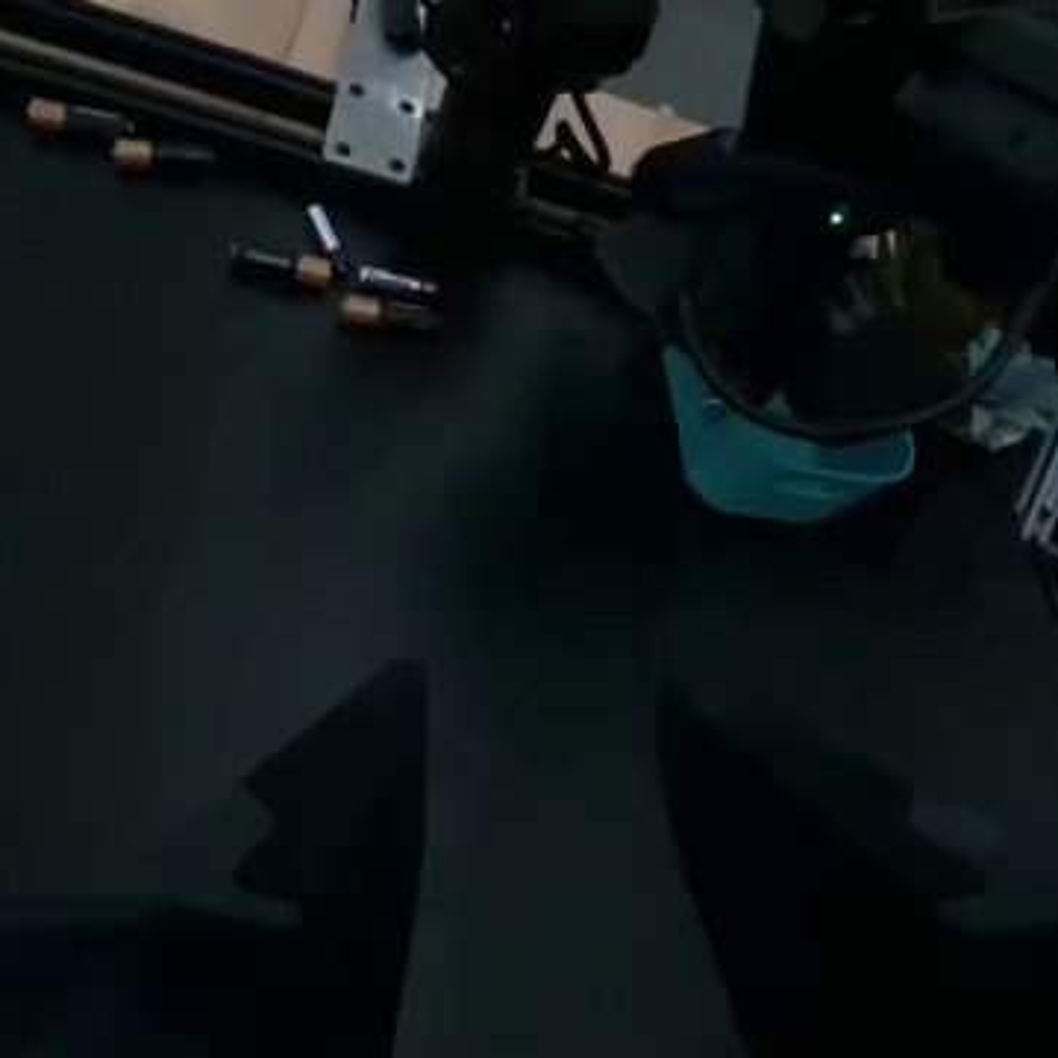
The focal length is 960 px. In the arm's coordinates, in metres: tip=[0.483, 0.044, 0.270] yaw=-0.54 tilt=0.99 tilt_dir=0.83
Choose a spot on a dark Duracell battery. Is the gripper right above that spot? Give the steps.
Dark Duracell battery: at (304, 268)
Spot straight below the gripper: (251, 1029)
Offset right in the image ≈ -0.019 m (measured parallel to the ground, though from here the point appears right of the landing spot)
Offset up in the image ≈ 0.335 m
Image right, in the arm's axes = (cos(yaw), sin(yaw)) = (cos(-0.54), sin(-0.54)) = (0.858, -0.514)
Image up, in the arm's axes = (-sin(yaw), cos(yaw)) = (0.514, 0.858)
Move = offset right * image right + offset up * image up = -0.019 * (0.858, -0.514) + 0.335 * (0.514, 0.858) = (0.156, 0.297) m
New position = tip + move = (0.483, 0.044) + (0.156, 0.297) = (0.639, 0.341) m
Length of the move = sqrt(0.156^2 + 0.297^2) = 0.335 m
Lined up (within 0.02 m)? 0.335 >= 0.02, so no
